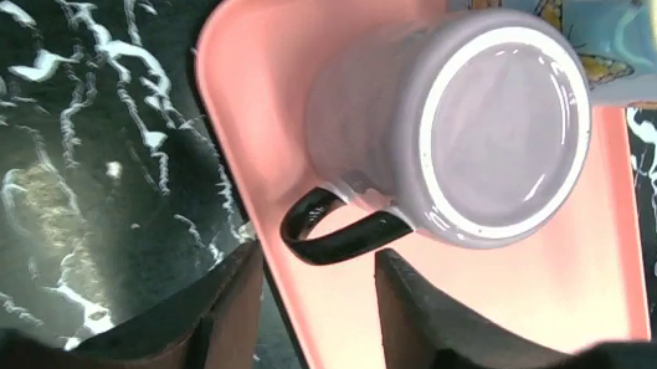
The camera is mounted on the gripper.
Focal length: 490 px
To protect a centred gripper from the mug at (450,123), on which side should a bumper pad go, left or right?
right

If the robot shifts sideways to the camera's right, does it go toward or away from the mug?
toward

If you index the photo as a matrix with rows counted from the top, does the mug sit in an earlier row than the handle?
yes

